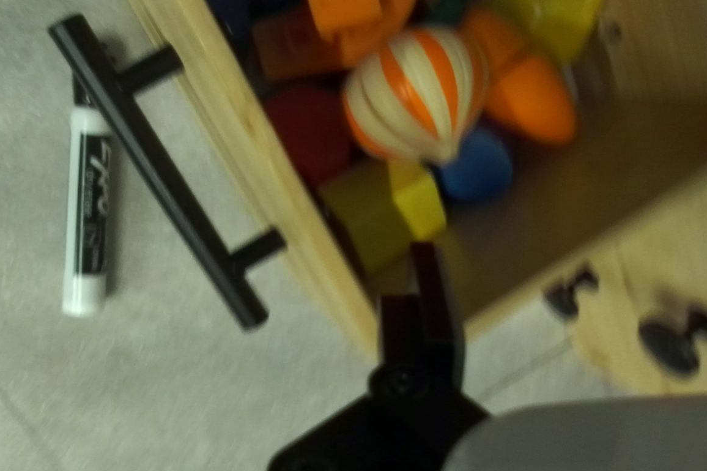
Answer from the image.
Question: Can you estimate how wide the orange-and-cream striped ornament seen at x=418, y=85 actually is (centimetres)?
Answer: 5.1 cm

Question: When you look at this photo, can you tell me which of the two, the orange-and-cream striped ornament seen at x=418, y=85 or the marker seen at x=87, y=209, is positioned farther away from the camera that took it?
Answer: the marker

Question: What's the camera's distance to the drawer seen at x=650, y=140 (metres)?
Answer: 0.264 m

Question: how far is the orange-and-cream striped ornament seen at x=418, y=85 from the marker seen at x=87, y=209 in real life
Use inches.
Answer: 6.2 in

